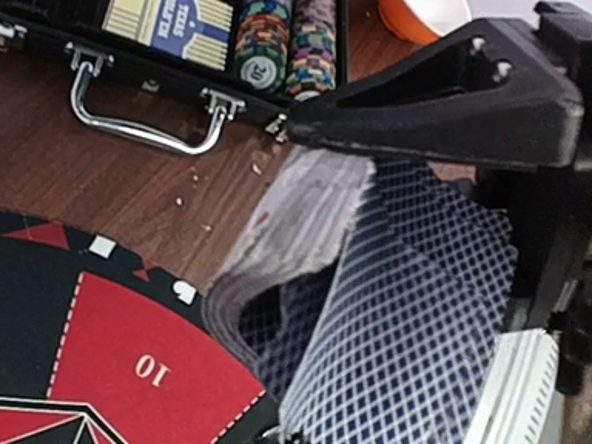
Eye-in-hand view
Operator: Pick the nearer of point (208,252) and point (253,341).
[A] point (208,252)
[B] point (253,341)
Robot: [B]
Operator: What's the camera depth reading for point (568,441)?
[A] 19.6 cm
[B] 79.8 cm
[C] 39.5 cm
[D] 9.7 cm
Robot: [D]
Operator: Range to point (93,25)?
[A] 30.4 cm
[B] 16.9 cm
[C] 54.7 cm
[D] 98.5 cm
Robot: [A]
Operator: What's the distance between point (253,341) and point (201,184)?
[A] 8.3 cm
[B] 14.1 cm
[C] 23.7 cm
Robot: [C]
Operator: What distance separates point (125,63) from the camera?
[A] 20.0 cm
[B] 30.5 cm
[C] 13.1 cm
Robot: [B]
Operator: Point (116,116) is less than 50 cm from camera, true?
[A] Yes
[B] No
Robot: [A]
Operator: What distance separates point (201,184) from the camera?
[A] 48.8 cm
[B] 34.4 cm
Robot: [B]
